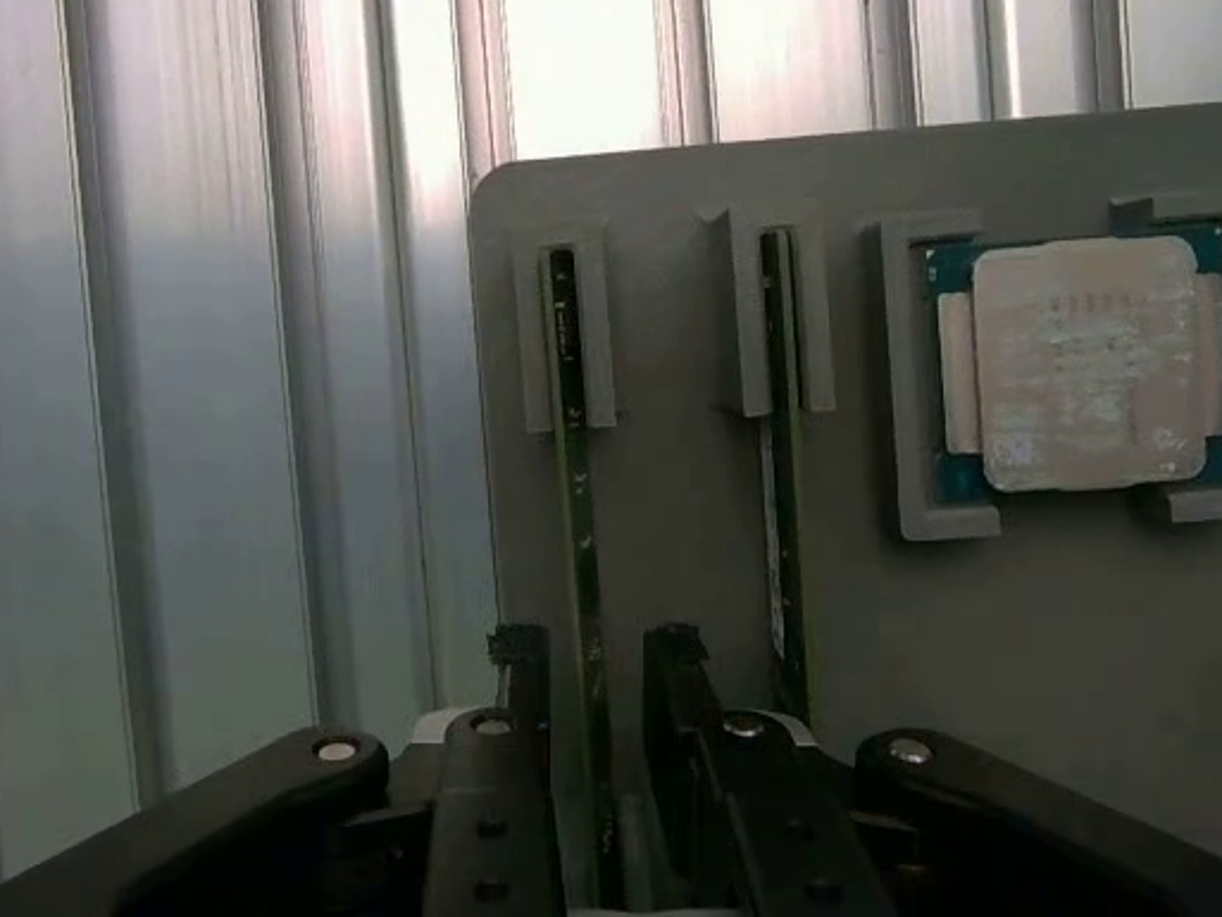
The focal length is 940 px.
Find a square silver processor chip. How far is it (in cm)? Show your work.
Pixel: (1080, 365)
Endpoints: (1094, 238), (1102, 488)
Span in pixels = √((1102 - 1094)² + (488 - 238)²) = 250 px
Real span ≈ 4.4 cm
Depth = focal length · real span / span in pixels = 940 · 4.4 / 250 = 16.5 cm
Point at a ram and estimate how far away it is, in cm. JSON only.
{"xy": [575, 472], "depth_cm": 16.8}
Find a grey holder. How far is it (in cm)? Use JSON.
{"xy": [1011, 732], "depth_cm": 17.6}
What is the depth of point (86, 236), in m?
0.19
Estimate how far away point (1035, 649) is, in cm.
17.5
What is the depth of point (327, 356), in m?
0.19
